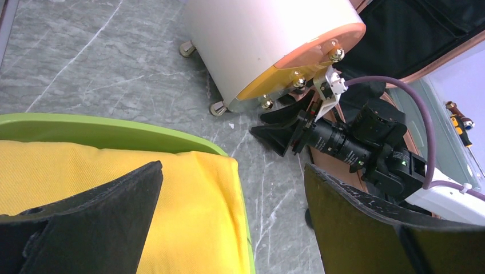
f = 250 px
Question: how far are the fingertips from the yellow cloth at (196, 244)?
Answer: 14.8 centimetres

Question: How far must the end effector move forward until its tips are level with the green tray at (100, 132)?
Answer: 7.8 centimetres

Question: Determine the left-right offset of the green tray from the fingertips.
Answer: 13.7 centimetres to the left

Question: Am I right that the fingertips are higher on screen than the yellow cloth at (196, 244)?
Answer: yes

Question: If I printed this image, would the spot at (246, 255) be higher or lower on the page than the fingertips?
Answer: lower

